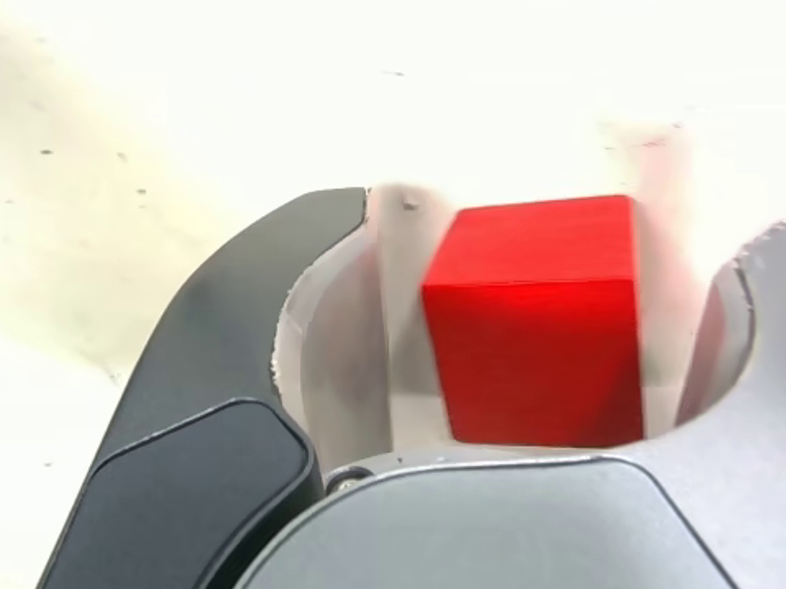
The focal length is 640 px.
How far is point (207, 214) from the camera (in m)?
0.185
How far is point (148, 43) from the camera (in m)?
0.165
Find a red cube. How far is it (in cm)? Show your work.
Location: (529, 289)
Edges: (430, 331), (637, 320)
Size in the image = √((637 − 430)² + (331 − 320)²) = 207 px
Physical size ≈ 3.8 cm
Depth = focal length × physical size / size in the image = 640 × 3.8 / 207 = 11.7 cm
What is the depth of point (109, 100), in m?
0.177
